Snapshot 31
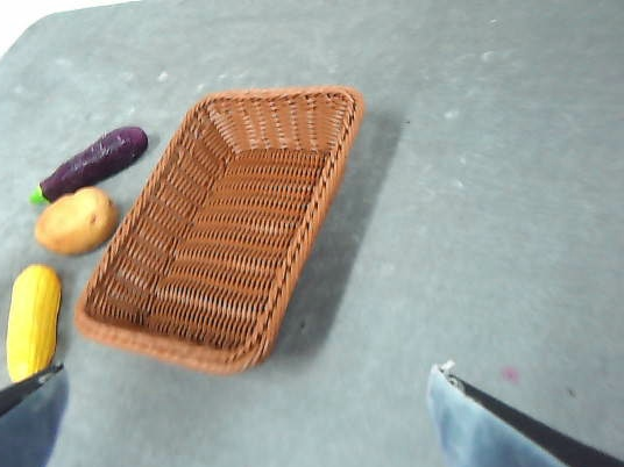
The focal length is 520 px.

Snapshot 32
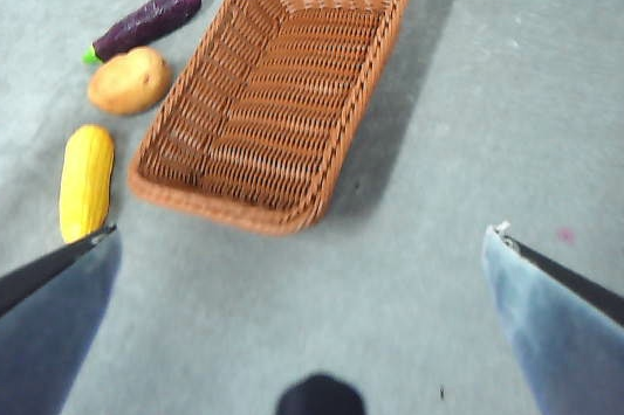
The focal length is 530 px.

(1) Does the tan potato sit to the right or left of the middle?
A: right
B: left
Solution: B: left
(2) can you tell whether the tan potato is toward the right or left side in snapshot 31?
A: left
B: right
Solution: A: left
